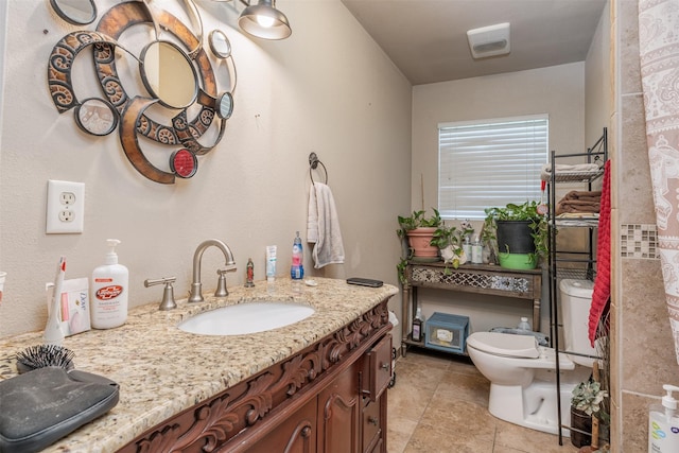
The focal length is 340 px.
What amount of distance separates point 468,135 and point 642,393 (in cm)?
259

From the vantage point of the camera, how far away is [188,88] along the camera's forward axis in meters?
1.11

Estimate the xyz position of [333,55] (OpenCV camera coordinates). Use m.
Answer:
(-0.03, -0.98, 1.96)

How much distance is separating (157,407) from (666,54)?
4.01 ft

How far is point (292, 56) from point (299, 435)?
1529mm

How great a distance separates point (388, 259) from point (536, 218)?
1.11m

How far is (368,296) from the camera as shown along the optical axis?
1198 millimetres

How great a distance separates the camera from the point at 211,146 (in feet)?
3.90

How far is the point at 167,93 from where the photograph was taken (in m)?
1.04

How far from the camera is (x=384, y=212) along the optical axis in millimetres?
2654

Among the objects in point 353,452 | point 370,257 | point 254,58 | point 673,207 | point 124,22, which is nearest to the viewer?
point 673,207

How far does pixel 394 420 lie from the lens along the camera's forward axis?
200cm

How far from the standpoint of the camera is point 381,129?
2.60m

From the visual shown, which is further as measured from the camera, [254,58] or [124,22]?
[254,58]

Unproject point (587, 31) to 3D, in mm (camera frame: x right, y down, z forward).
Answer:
(1664, -1311, 2281)

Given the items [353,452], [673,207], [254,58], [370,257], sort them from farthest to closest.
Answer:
[370,257]
[254,58]
[353,452]
[673,207]

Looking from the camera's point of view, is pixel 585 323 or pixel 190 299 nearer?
pixel 190 299

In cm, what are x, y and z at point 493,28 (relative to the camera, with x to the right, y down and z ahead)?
(103, -132, 226)

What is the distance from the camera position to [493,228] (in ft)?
9.31

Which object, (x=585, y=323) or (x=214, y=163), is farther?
(x=585, y=323)

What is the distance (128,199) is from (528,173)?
9.61ft

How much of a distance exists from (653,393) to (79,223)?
4.91 feet

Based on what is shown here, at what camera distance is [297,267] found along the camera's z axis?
151cm
